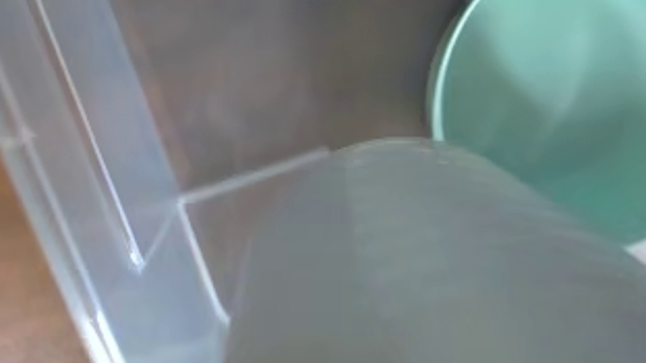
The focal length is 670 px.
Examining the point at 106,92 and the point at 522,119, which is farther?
the point at 522,119

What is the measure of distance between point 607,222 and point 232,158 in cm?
15.8

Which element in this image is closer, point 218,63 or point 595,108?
point 218,63

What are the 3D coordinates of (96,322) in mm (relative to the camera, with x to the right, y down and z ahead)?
(-109, 68, 312)

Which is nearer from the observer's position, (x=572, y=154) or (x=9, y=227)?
(x=9, y=227)

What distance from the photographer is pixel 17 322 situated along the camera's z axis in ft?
1.004

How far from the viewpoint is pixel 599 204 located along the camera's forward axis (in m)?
0.299

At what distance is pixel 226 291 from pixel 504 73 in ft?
0.523

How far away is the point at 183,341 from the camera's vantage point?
1.054ft

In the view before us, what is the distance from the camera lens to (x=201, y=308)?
319 mm

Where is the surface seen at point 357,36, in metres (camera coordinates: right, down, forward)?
(0.014, -0.063, 0.297)

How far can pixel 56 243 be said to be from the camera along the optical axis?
0.299m

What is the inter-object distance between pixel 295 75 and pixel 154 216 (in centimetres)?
9.0

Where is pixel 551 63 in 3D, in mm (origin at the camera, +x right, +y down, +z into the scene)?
(98, -52, 311)

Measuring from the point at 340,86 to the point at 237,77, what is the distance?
0.046 metres

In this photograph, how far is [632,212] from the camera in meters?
0.288

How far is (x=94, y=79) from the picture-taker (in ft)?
0.929

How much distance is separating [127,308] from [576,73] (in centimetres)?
23.0

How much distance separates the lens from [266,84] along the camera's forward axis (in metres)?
0.296

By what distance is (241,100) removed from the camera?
29.6cm

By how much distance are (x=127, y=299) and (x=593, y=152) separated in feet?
0.727
